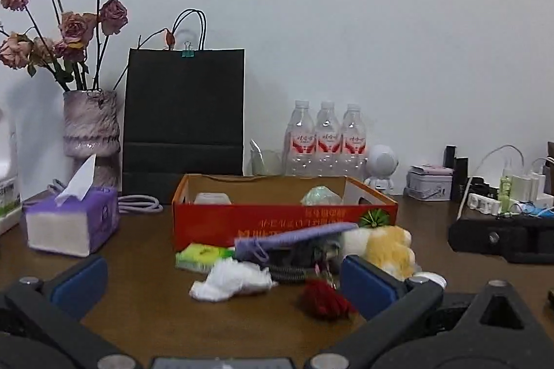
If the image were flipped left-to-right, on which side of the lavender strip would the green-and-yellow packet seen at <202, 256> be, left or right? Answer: right
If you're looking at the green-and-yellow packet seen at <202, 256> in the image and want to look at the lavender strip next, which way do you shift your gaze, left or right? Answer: right
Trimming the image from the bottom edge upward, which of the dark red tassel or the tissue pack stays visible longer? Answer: the tissue pack
